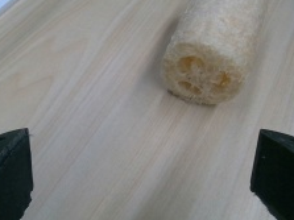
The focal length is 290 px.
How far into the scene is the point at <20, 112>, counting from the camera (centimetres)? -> I'd estimate 16.9 cm.
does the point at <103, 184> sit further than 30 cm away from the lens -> Nope.
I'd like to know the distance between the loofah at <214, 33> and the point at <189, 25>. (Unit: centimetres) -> Close to 1.5 cm.
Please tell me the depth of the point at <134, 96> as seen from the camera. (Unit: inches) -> The depth is 7.3 in.
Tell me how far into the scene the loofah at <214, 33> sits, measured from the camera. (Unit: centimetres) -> It's about 15.5 cm away.
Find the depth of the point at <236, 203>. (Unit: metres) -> It's about 0.154 m away.
